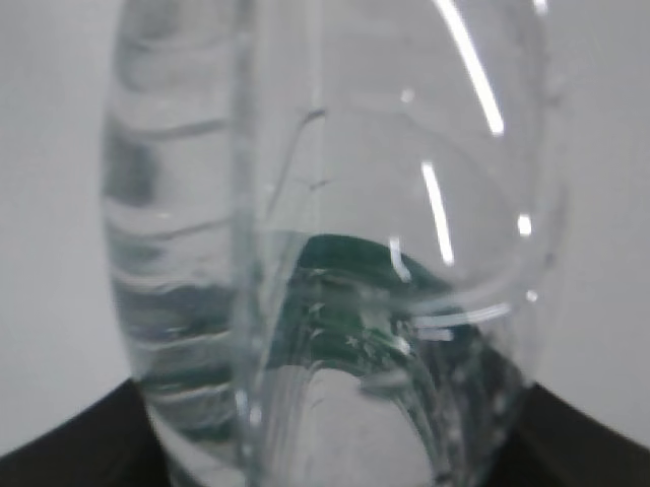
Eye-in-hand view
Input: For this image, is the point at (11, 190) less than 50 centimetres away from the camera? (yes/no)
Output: Yes.
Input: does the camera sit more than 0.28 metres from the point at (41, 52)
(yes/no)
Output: No.
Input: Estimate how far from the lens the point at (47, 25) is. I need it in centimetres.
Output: It's about 21.4 centimetres away.
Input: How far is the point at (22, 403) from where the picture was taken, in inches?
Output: The point at (22, 403) sits about 8.7 inches away.
